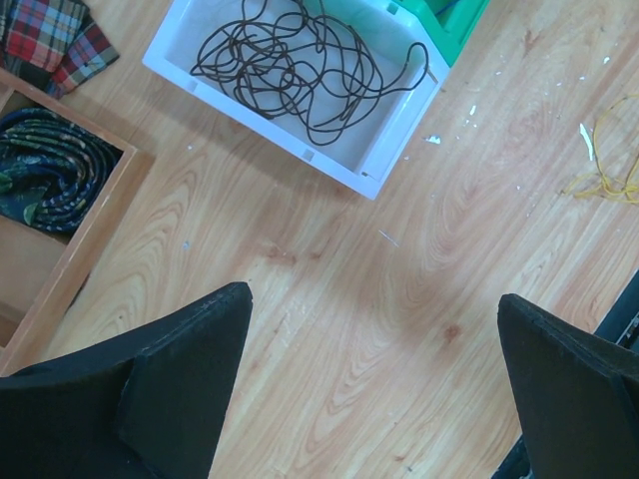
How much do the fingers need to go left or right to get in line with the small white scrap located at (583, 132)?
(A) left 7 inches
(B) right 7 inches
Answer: (B) right 7 inches
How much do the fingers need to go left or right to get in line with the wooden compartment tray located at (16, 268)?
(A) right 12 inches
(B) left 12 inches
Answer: (B) left 12 inches
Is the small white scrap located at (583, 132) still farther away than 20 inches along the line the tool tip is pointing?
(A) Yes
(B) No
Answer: (B) No
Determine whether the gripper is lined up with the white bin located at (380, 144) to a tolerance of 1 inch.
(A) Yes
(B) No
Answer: (B) No
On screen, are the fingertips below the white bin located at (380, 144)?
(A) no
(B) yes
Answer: (B) yes
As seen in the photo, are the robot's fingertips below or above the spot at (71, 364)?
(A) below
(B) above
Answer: (B) above
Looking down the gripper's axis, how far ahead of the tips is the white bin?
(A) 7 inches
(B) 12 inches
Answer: (A) 7 inches
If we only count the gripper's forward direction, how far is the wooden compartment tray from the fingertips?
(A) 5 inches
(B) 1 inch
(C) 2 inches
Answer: (A) 5 inches
